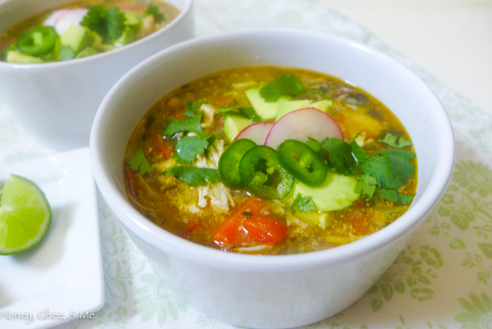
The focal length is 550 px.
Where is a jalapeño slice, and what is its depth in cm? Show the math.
Position in the image: (265, 173)
Edge pixels: (246, 152), (285, 196)
Apparent span = sqrt((285 - 246)^2 + (196 - 152)^2) = 59 px
Real span ≈ 2.4 cm
Depth = focal length * real span / apparent span = 550 * 2.4 / 59 = 22.4 cm
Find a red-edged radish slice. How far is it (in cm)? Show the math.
Position in the image: (303, 127)
Edge pixels: (268, 132), (337, 123)
Apparent span = sqrt((337 - 268)^2 + (132 - 123)^2) = 70 px
Real span ≈ 3.0 cm
Depth = focal length * real span / apparent span = 550 * 3.0 / 70 = 23.6 cm
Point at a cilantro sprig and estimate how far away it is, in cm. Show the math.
Position in the image: (371, 167)
Edge pixels: (307, 143), (409, 179)
Apparent span = sqrt((409 - 307)^2 + (179 - 143)^2) = 108 px
Real span ≈ 4.4 cm
Depth = focal length * real span / apparent span = 550 * 4.4 / 108 = 22.4 cm
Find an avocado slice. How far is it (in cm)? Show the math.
Position in the image: (330, 192)
Edge pixels: (291, 194), (359, 193)
Apparent span = sqrt((359 - 291)^2 + (194 - 193)^2) = 68 px
Real span ≈ 2.7 cm
Depth = focal length * real span / apparent span = 550 * 2.7 / 68 = 21.8 cm
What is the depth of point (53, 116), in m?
0.28
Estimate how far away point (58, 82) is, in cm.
25.8
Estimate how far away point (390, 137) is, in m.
0.24
